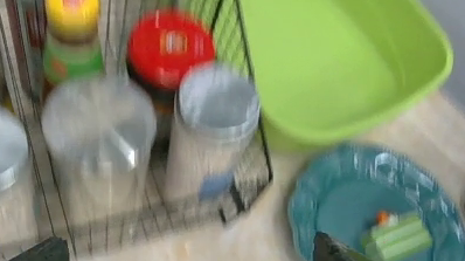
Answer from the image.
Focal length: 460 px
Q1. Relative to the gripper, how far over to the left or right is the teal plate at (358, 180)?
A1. Roughly 19.1 centimetres to the right.

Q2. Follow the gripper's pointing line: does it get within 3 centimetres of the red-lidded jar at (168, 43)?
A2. No.

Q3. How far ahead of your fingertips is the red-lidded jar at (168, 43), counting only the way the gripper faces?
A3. That'd be 21.9 centimetres.

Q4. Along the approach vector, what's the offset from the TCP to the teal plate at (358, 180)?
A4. Around 25.9 centimetres forward.

